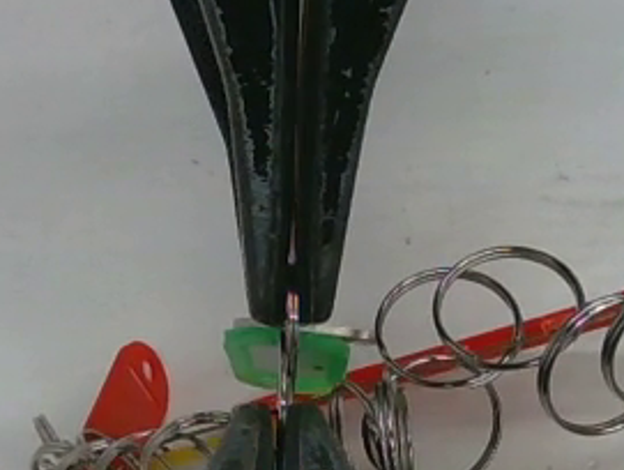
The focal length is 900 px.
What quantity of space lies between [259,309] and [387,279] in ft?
0.364

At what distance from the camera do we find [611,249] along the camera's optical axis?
0.764 ft

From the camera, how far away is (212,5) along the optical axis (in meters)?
0.107

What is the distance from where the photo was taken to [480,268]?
0.237m

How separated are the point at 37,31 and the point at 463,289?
0.183 m

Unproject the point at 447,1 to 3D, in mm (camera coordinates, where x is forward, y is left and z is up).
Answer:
(286, -42, 72)

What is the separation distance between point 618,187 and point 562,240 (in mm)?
22

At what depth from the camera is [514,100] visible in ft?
0.861

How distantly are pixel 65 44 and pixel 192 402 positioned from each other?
145 millimetres

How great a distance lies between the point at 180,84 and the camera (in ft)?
0.963

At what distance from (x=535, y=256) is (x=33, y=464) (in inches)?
5.47

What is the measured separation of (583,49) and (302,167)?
0.173 meters

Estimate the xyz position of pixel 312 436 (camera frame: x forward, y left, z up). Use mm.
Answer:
(123, 0, -28)

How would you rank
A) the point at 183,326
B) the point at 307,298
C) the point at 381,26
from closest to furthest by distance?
1. the point at 381,26
2. the point at 307,298
3. the point at 183,326

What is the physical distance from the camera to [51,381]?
0.813 feet

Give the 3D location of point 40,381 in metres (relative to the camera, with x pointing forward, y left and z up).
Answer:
(0.249, 0.076, -0.041)

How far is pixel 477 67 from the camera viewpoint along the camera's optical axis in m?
0.271

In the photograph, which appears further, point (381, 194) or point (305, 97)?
point (381, 194)

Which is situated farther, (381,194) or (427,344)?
(381,194)

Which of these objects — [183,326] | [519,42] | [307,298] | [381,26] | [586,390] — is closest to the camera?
[381,26]

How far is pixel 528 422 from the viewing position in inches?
8.43

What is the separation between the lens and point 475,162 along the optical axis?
0.255 m
